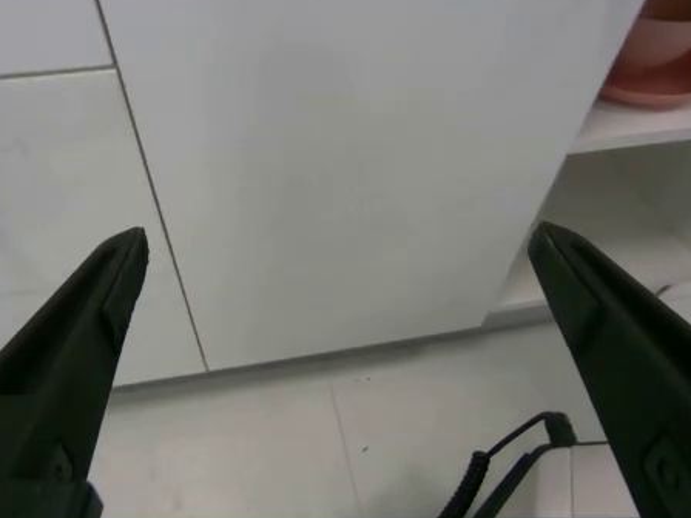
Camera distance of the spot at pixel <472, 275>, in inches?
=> From the lens, the spot at pixel <472, 275> is about 23.0 in away.
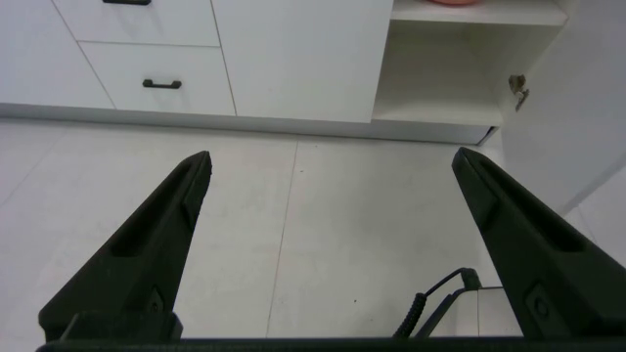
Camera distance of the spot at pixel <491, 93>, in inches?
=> From the lens, the spot at pixel <491, 93> is about 35.3 in away.
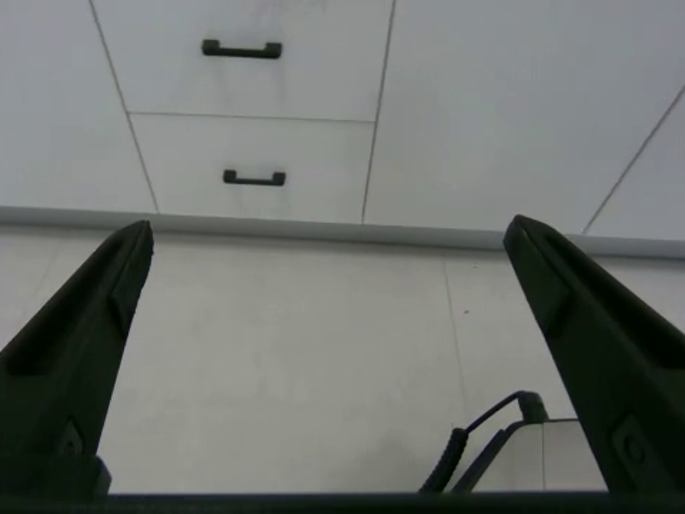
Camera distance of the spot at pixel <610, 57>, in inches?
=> From the lens, the spot at pixel <610, 57> is about 22.8 in away.
